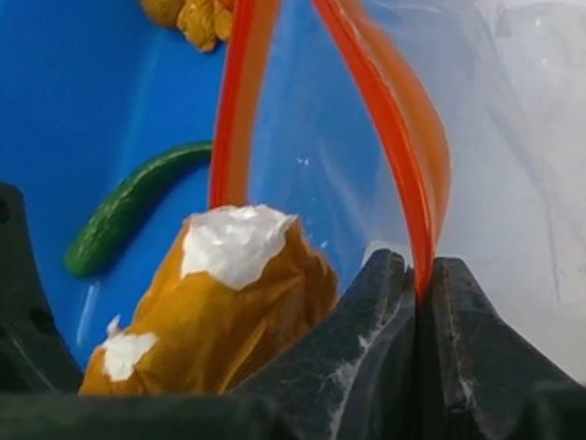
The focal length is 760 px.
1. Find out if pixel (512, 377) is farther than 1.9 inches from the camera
yep
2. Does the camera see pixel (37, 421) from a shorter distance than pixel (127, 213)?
yep
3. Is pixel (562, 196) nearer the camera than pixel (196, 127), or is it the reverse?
pixel (562, 196)
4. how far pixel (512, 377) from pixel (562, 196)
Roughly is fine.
12 inches
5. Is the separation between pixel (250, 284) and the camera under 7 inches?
yep
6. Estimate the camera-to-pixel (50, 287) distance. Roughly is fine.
23 inches
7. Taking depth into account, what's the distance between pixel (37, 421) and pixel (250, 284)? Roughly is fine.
3 inches
